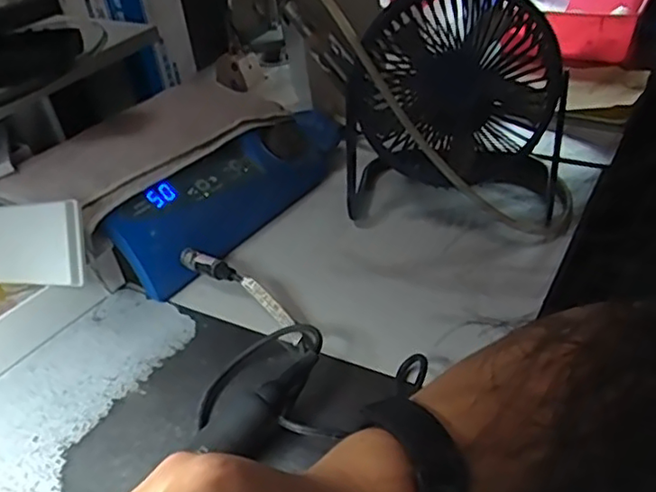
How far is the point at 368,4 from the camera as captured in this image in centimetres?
64.4

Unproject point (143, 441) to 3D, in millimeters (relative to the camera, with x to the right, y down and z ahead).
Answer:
(-116, 124, 396)

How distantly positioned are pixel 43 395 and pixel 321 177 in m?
0.324

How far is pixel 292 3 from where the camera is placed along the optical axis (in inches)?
23.15

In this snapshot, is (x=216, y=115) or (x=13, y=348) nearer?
(x=13, y=348)

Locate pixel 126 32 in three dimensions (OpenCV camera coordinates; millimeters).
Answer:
(-201, -213, 644)

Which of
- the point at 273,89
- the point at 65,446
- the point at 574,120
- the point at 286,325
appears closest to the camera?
the point at 65,446

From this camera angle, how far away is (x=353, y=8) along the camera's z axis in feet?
2.161

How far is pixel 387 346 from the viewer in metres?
0.444

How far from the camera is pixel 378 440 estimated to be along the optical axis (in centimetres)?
27.9

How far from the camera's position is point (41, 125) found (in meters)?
0.622

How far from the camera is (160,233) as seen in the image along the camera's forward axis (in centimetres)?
50.2

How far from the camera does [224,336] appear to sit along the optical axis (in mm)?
472

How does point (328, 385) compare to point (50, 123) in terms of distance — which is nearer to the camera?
point (328, 385)

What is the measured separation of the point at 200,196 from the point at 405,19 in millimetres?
233

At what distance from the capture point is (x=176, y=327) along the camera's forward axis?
0.484m

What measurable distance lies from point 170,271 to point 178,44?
14.03 inches

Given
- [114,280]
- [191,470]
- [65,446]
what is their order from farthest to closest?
[114,280] → [65,446] → [191,470]

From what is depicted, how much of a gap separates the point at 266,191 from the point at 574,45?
505mm

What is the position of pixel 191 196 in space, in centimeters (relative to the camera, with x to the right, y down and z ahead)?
(-11.4, -4.1, 53.4)

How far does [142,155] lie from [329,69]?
0.217 metres

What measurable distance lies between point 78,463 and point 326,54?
0.432 m

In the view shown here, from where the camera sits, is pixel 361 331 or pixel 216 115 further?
pixel 216 115
